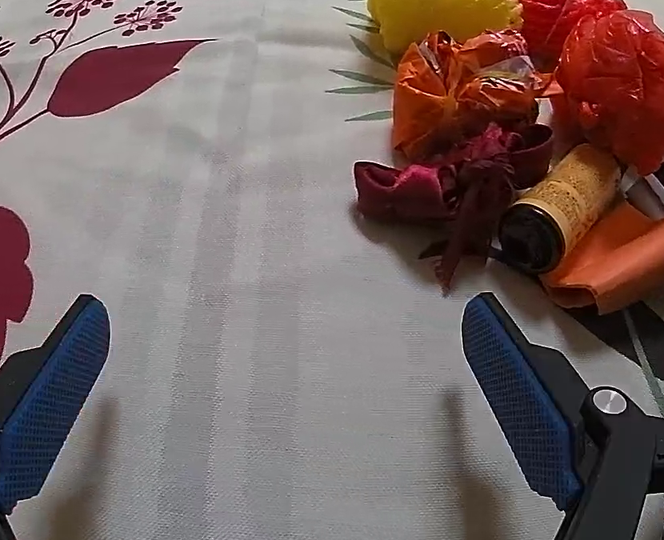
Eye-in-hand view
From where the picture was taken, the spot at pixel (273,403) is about 127mm away.
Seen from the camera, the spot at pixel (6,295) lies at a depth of 137mm.
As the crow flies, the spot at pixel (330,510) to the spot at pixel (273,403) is 32mm.
